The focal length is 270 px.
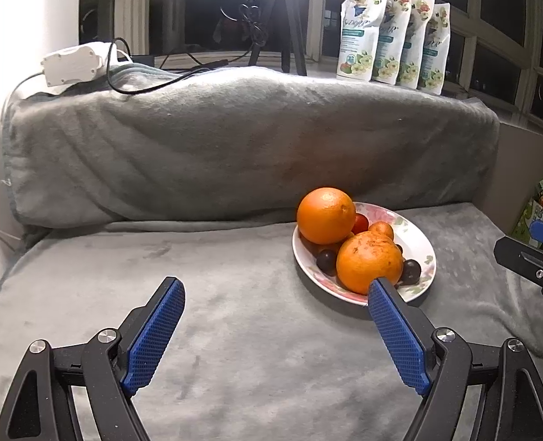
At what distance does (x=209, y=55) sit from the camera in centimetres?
89.0

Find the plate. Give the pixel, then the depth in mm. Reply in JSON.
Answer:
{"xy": [418, 238], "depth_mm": 319}

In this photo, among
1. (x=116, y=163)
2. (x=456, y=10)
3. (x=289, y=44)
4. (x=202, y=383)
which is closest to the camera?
(x=202, y=383)

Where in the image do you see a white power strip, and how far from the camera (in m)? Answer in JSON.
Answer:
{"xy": [73, 64], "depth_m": 0.238}

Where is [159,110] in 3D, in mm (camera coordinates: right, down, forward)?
(-123, -119, 260)

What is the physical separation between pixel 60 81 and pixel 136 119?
168mm

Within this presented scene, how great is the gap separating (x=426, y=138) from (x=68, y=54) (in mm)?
530

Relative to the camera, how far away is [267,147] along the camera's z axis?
307mm

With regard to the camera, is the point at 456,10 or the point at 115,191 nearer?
the point at 115,191

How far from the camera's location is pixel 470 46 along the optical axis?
0.903 meters

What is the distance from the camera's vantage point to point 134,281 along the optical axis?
280 mm

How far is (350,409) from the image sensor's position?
177 millimetres

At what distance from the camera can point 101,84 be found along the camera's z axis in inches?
10.48

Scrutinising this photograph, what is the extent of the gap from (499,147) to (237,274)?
0.553 m

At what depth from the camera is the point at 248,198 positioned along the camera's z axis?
1.146 ft

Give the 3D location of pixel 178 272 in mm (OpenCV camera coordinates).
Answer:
(-108, 61, 300)

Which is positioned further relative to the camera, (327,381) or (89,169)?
(89,169)

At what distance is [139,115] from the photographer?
26.0 centimetres

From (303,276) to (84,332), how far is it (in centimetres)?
25.4
